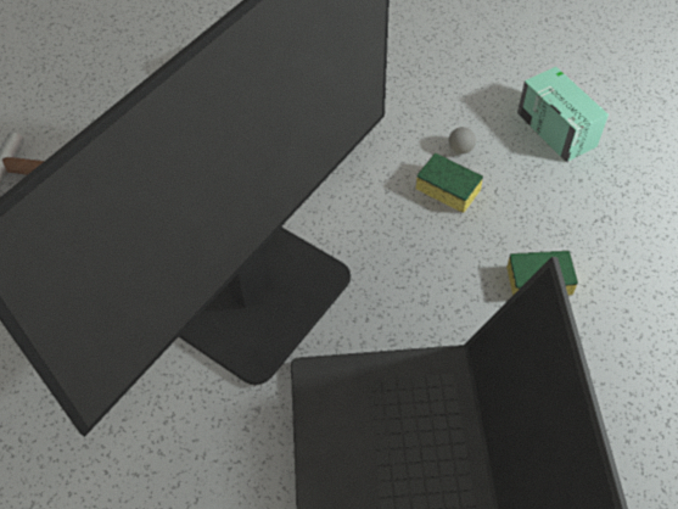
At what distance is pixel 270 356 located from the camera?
1066mm

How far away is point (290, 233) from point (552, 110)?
17.47 inches

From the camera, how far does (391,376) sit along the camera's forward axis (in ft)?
3.425

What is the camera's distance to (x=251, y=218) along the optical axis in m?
0.970

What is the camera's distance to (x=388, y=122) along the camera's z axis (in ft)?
4.302

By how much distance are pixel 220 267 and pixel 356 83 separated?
29.1cm

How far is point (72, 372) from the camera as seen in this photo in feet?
2.666

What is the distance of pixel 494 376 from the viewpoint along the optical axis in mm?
985

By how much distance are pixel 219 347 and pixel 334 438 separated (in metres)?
0.197

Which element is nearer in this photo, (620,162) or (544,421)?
(544,421)

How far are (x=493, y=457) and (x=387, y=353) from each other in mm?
190

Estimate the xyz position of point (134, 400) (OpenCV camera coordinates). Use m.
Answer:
(-0.259, 0.184, 1.046)

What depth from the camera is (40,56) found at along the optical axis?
141.3cm

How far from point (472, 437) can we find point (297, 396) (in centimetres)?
22.3

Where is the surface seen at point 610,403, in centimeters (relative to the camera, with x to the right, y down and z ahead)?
(34.5, 18.9, 103.0)

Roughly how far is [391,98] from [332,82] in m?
0.387

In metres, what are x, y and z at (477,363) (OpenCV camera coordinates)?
(0.176, 0.138, 1.027)

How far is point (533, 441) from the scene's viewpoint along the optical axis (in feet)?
2.928

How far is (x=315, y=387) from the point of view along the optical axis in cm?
103.7
